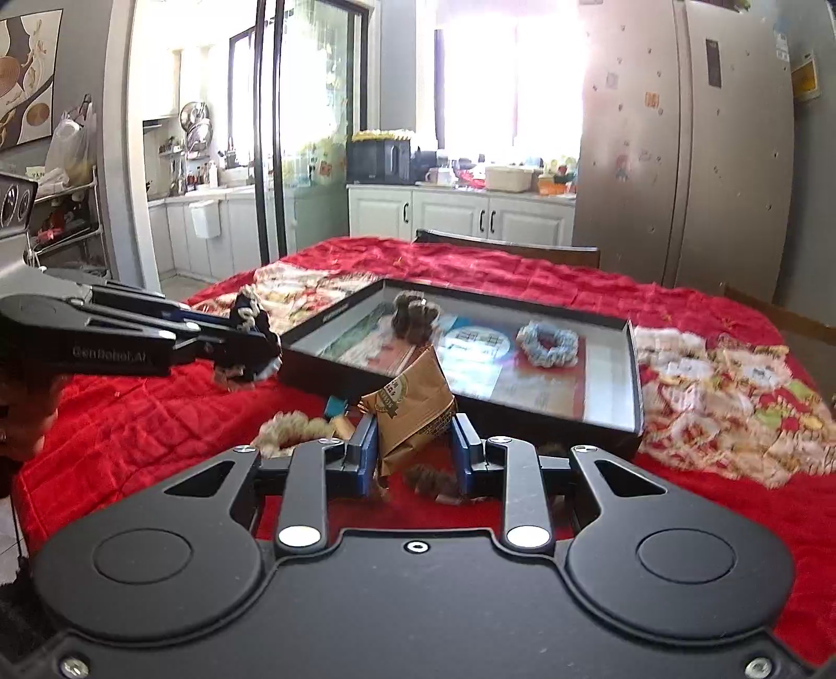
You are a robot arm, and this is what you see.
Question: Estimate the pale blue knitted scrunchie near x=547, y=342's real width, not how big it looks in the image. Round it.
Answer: ~0.07 meters.

